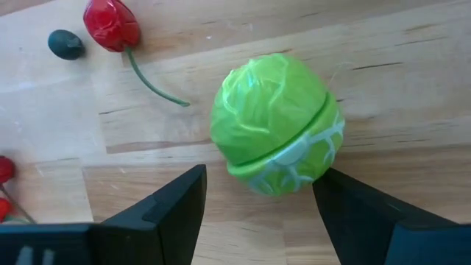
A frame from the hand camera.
Is the green stem at pixel <143, 77> closer to the camera or farther from it than the green lettuce-like ball at pixel <275, 125>? Answer: farther
To get the green stem at pixel <143, 77> over to the green lettuce-like ball at pixel <275, 125>, would it have to go right or left in the image? Answer: right
On screen, must the green lettuce-like ball at pixel <275, 125> move down or up to reach the green stem at pixel <143, 77>? Answer: up
